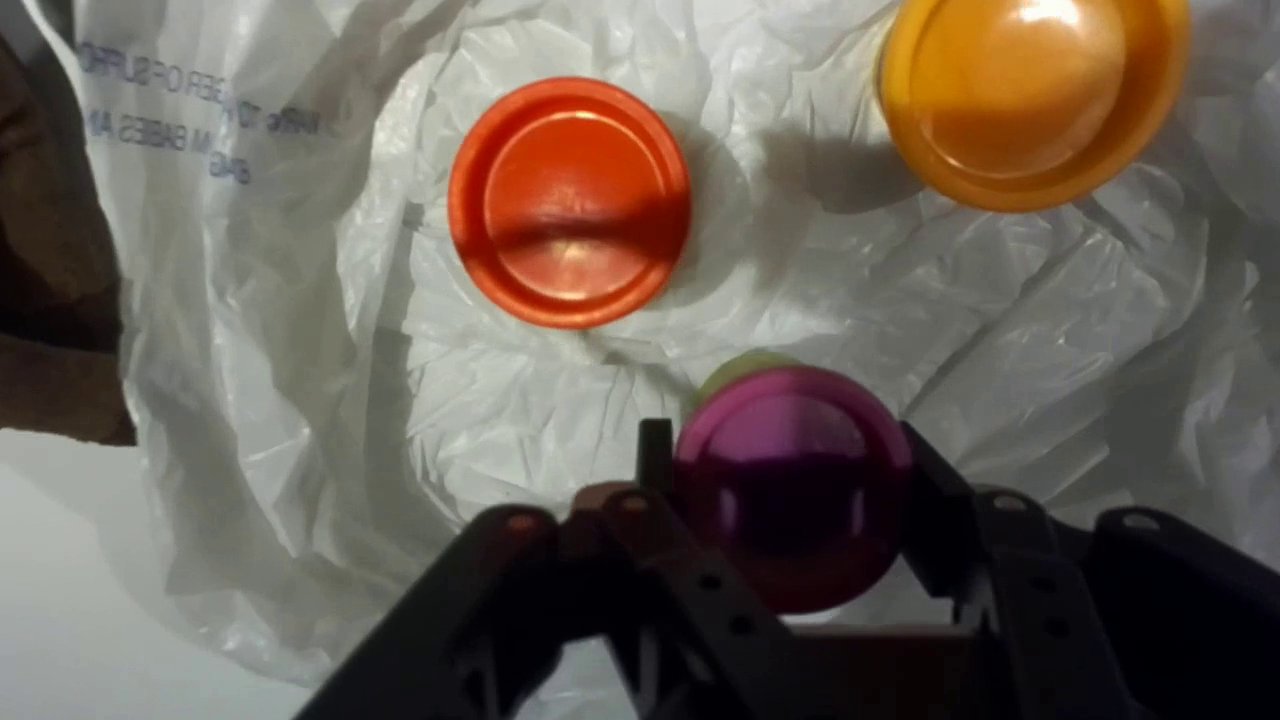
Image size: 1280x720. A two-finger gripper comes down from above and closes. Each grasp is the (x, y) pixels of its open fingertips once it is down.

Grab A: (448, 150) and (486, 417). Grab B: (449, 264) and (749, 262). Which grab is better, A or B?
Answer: B

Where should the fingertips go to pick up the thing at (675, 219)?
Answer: [[472, 65], [695, 295]]

